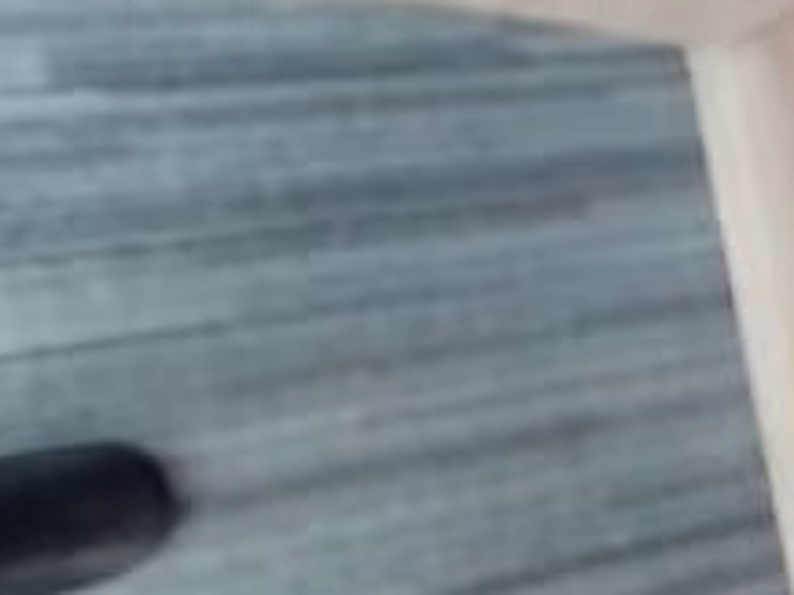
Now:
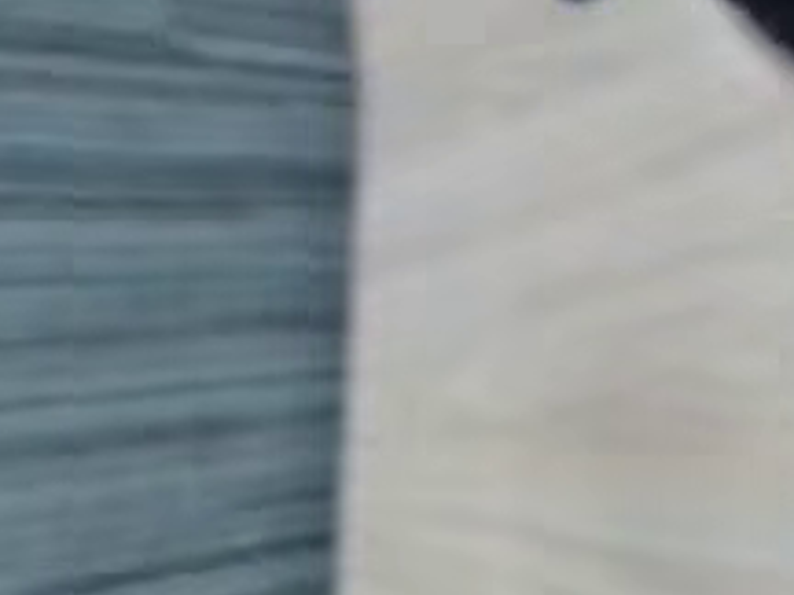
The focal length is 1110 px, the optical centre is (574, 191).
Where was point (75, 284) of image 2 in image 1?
[439, 303]
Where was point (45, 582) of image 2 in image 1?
[442, 591]
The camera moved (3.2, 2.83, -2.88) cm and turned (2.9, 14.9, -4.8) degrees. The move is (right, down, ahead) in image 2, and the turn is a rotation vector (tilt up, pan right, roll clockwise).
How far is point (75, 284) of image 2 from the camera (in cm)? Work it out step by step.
In image 1: (439, 303)
Lens distortion: small
Without the rotation = (439, 303) rotated by (-2.9, -14.9, 4.8) degrees = (115, 345)
Shift in y = 345 - 284 = 61 px
Pixels from centre = 345 - 191 = 154 px
Depth = (focal length * move down - pixels from centre * move ahead) / shift = (1110 * 2.83 - 154 * (-2.88)) / 61 = (3141.3 - (-443.52)) / 61 = 3584.82 / 61 = 58.8 cm
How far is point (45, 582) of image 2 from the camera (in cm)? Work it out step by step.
In image 1: (442, 591)
Lens distortion: small
Without the rotation = (442, 591) rotated by (-2.9, -14.9, 4.8) degrees = (87, 662)
Shift in y = 662 - 582 = 80 px
Pixels from centre = 662 - 191 = 471 px
Depth = (focal length * move down - pixels from centre * move ahead) / shift = (1110 * 2.83 - 471 * (-2.88)) / 80 = (3141.3 - (-1356.48)) / 80 = 4497.78 / 80 = 56.2 cm
